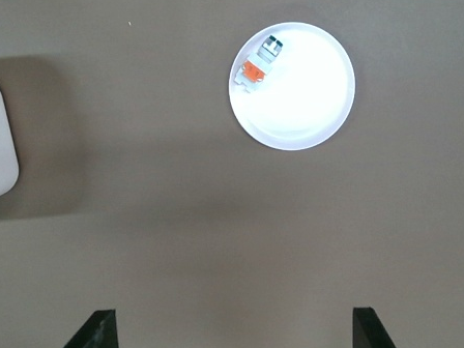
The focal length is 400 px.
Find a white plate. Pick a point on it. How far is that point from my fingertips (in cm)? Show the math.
Where the fingertips would meet: at (234, 316), depth ≈ 16.4 cm
White plate: at (298, 107), depth ≈ 60.8 cm
Forward = object depth - fingertip depth = 60.8 - 16.4 = 44.4 cm
Right of the fingertips ≈ 6.8 cm
Down from the fingertips ≈ -15.6 cm
Total distance = √(forward² + right² + down²) = √(44.4² + 6.8² + (-15.6)²) = 47.5 cm
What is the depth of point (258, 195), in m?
0.64
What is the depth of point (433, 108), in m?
0.60
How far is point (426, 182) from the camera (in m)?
0.63
